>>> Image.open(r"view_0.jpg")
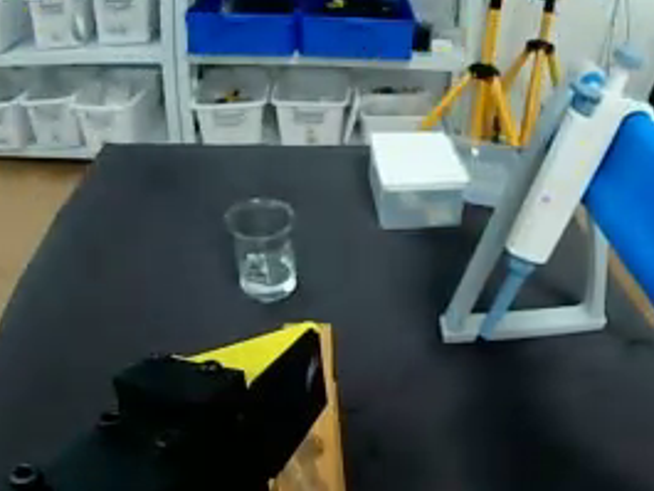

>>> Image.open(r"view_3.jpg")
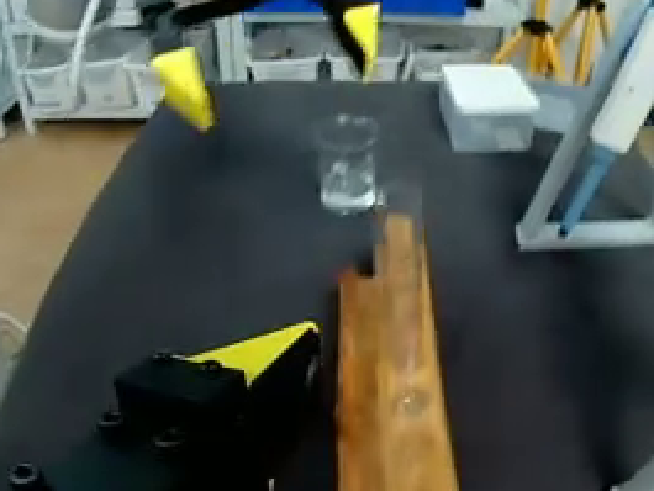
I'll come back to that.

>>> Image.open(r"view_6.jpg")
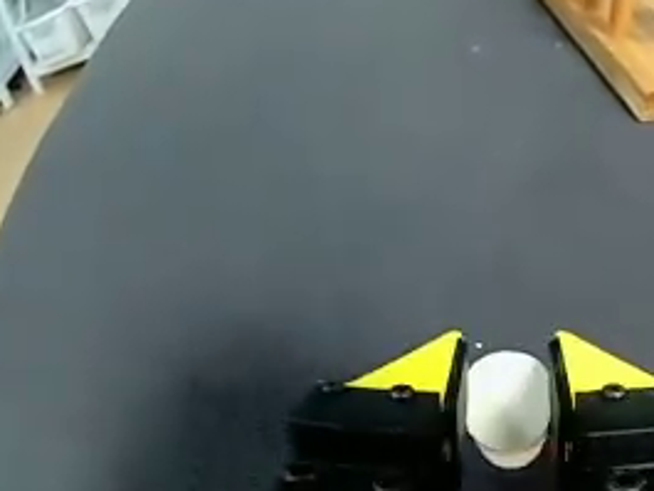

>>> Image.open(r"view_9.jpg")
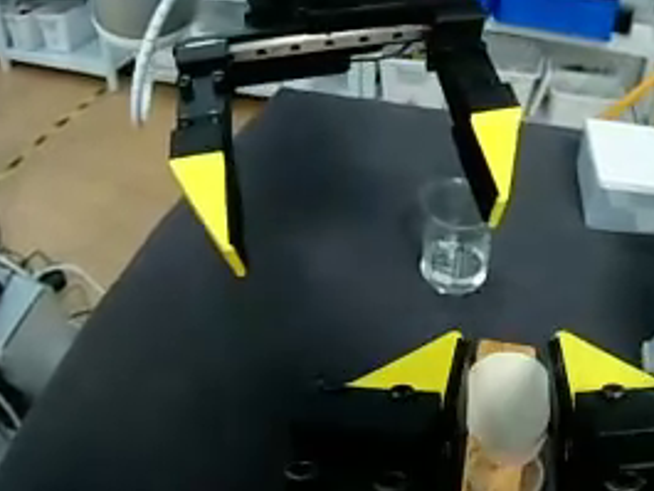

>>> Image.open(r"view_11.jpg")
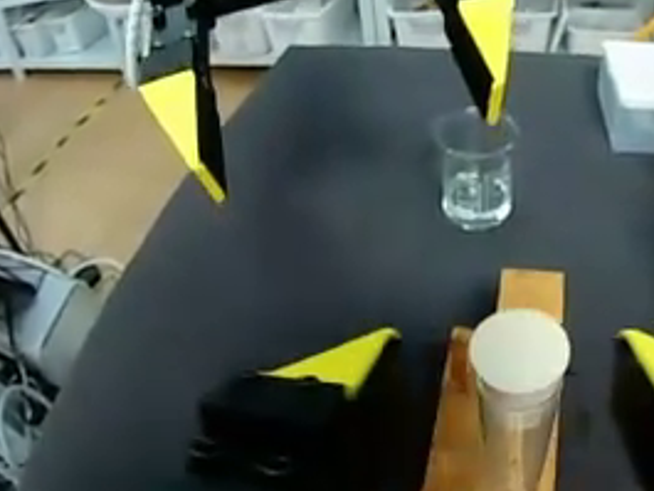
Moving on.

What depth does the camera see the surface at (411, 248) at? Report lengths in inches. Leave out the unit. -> 16.7
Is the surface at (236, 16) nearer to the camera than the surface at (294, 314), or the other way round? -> surface at (294, 314)
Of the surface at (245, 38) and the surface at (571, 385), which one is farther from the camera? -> surface at (245, 38)
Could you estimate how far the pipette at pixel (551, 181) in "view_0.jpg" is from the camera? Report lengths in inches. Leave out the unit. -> 11.2
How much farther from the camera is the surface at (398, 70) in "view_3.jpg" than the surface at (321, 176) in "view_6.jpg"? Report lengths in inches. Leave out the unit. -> 72.2
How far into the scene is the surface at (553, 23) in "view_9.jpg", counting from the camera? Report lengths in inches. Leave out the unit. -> 58.7
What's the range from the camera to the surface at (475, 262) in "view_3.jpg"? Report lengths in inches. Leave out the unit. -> 18.7
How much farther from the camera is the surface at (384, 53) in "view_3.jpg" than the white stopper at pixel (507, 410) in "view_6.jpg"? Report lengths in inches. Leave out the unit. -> 78.0
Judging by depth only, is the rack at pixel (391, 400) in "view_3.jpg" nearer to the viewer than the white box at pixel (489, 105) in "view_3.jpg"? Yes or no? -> Yes.
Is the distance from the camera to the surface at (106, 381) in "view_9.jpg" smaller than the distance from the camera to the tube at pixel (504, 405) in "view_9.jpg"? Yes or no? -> No.
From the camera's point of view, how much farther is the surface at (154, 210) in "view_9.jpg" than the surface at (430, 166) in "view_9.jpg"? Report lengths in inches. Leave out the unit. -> 47.3
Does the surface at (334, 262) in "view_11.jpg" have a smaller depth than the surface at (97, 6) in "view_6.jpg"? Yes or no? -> Yes.
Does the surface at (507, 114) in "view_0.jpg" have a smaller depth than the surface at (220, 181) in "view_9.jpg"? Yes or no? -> No.
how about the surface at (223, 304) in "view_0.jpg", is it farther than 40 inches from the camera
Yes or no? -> No.
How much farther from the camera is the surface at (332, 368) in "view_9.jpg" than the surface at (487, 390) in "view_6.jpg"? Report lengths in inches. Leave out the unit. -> 12.1
